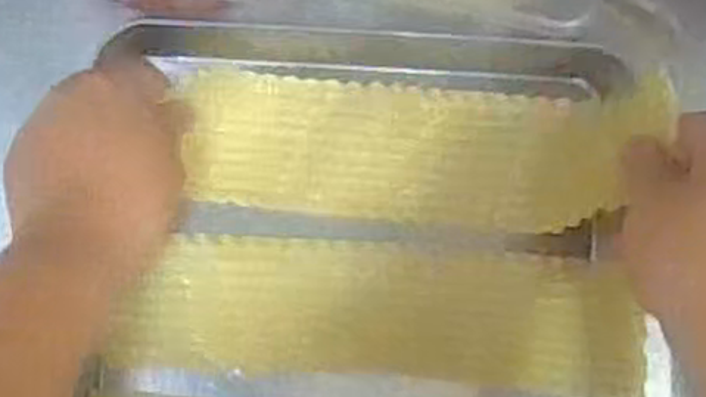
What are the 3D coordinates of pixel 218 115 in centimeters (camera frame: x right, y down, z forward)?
(-7.5, -4.7, 59.6)

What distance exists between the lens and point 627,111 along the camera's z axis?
2.006 ft

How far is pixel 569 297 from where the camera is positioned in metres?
0.617

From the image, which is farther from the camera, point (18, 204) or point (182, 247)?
point (182, 247)

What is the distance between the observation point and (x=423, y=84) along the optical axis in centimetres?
62.4

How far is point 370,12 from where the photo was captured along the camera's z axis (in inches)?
23.85

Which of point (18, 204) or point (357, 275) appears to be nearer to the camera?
point (18, 204)

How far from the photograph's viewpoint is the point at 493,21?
1.991 feet

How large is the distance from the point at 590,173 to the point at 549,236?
4.1 cm

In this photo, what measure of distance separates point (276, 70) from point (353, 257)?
11.6cm

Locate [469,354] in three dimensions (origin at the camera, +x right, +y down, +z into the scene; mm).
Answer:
(65, 89, 620)

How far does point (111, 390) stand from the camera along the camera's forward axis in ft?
1.904

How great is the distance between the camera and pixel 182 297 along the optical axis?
0.592 m

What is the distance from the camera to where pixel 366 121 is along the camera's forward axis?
2.028 feet

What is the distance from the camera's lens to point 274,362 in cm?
60.5

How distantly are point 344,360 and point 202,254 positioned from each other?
101 mm

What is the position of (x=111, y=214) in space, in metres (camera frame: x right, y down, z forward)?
(-0.111, 0.007, 0.483)

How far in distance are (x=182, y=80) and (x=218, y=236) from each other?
90 millimetres

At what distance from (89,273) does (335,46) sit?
22.9 cm

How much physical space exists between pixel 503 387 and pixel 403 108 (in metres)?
0.168

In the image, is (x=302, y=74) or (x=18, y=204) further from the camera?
(x=302, y=74)
